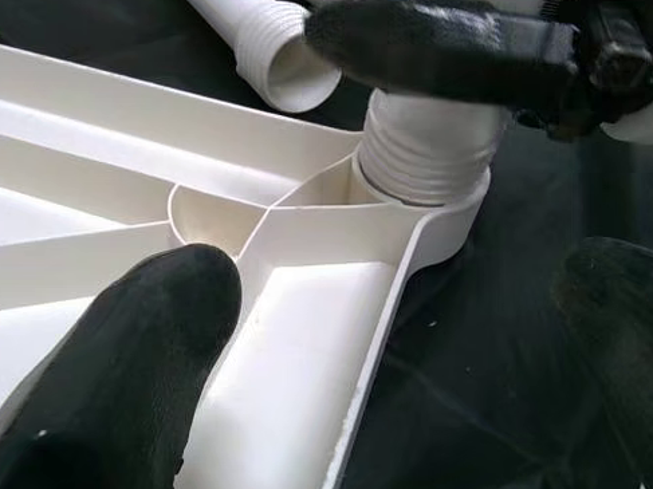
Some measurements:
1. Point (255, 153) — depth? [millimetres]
The camera is 224 millimetres from point (255, 153).
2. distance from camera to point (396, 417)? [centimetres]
Maybe 17.8 centimetres.
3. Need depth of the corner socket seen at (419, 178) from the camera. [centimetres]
It's about 18.8 centimetres away.
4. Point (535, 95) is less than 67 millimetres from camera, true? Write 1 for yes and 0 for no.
0
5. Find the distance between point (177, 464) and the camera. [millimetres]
Somewhere near 82 millimetres.
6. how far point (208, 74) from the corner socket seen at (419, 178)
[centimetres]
Close to 16.9 centimetres.
